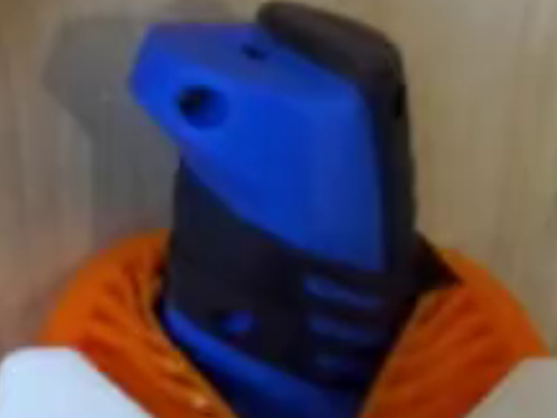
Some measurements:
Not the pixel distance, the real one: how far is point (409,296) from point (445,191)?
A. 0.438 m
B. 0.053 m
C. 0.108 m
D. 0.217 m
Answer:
C
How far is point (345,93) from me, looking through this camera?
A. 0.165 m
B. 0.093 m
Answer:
A
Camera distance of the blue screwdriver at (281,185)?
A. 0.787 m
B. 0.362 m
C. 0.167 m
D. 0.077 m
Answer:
C
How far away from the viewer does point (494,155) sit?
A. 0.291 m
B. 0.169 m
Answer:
A
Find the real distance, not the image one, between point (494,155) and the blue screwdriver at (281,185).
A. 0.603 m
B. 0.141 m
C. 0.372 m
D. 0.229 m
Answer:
B
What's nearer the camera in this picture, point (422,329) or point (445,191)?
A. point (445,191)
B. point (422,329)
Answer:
B
